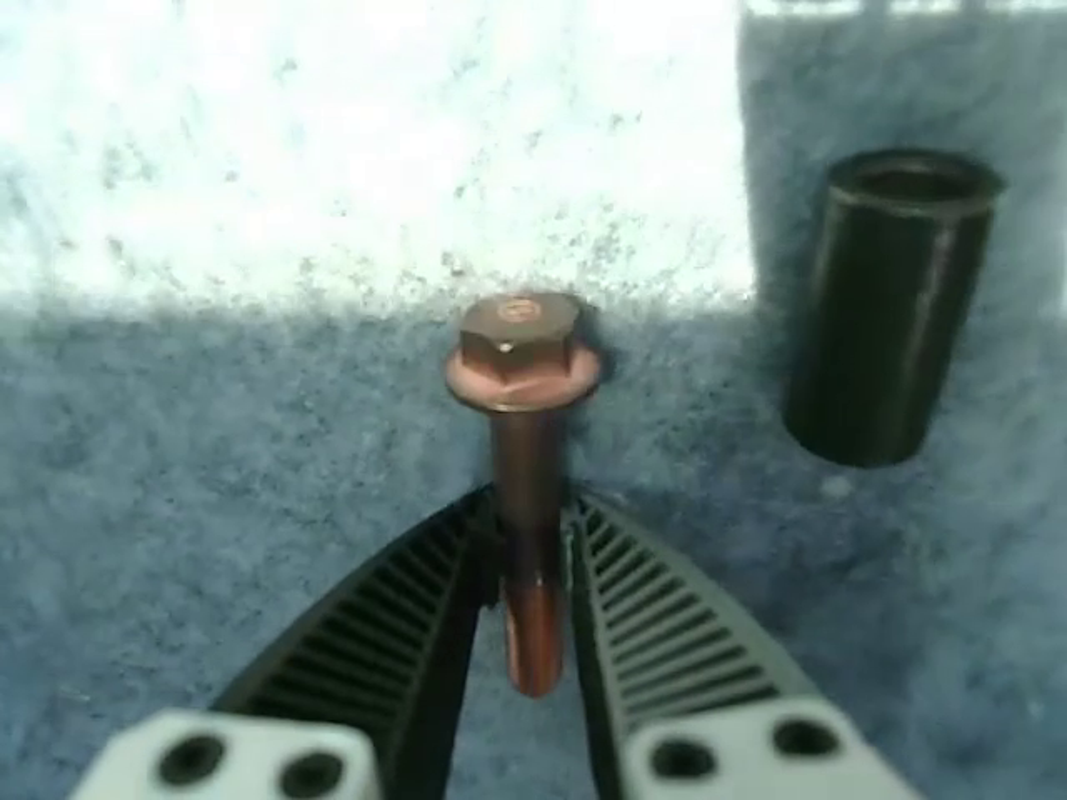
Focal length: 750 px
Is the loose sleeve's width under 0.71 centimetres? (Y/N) N.
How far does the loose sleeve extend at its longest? 3.8 centimetres.
